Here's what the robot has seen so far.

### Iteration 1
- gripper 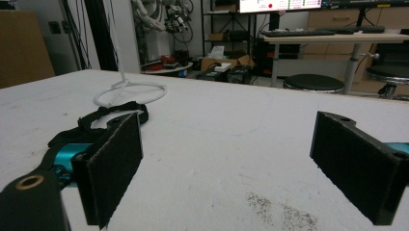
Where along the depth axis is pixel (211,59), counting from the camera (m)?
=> 2.65 meters
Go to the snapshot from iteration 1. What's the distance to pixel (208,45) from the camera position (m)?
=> 3.33 meters
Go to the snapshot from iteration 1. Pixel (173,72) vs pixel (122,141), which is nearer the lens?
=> pixel (122,141)

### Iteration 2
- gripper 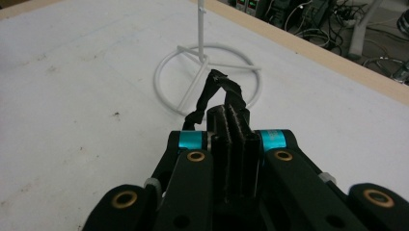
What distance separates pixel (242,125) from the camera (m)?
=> 0.09 meters

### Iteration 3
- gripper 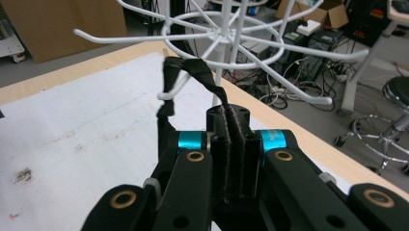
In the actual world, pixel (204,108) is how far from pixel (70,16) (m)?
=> 1.69 meters
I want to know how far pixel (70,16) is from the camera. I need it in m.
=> 1.56 meters
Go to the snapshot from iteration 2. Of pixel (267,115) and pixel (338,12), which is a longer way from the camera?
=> pixel (338,12)
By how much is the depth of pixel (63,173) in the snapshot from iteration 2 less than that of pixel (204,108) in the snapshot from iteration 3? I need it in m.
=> 0.21 meters

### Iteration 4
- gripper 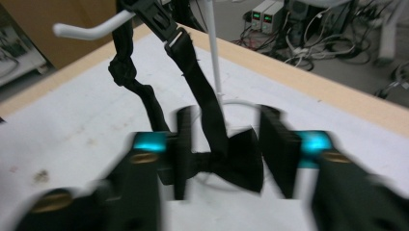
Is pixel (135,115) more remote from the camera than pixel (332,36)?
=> nope
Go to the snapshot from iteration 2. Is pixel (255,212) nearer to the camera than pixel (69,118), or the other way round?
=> pixel (255,212)
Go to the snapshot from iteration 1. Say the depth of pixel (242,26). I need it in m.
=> 3.11 meters
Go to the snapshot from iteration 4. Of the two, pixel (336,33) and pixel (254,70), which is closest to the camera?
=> pixel (254,70)
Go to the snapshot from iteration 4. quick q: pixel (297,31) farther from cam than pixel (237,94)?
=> yep
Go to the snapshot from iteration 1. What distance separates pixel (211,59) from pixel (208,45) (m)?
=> 0.79 meters
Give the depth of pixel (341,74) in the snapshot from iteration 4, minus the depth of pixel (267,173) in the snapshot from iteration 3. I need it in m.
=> 1.17 meters
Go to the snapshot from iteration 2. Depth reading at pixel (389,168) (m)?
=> 0.20 meters
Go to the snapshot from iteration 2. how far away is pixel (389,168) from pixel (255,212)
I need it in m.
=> 0.20 meters
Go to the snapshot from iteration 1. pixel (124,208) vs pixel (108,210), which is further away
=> pixel (124,208)
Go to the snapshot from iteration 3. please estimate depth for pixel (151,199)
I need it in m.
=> 0.06 meters
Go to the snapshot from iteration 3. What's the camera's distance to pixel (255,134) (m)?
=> 0.08 meters
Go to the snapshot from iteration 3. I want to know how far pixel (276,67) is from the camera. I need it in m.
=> 1.53 meters
